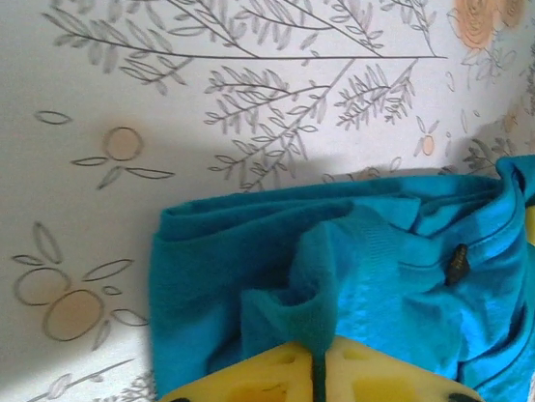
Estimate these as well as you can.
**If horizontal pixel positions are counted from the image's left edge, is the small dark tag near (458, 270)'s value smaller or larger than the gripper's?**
larger

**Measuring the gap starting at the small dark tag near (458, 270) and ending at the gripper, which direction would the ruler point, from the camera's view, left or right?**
left

